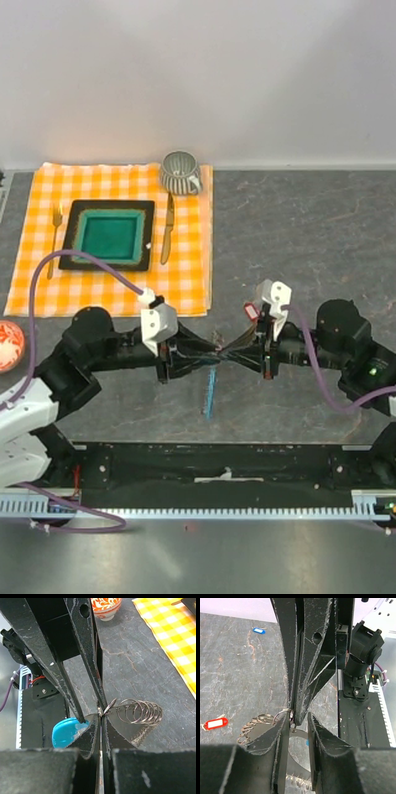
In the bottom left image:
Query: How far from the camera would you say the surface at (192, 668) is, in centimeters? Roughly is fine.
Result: 37 centimeters.
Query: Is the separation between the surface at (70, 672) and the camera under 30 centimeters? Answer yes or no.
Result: No.
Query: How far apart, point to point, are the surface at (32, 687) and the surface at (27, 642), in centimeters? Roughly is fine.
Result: 37 centimeters.
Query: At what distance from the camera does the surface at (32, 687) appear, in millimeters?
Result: 466 millimeters.
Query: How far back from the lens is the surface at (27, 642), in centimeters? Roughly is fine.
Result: 12 centimeters.
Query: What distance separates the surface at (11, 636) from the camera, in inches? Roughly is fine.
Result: 14 inches.
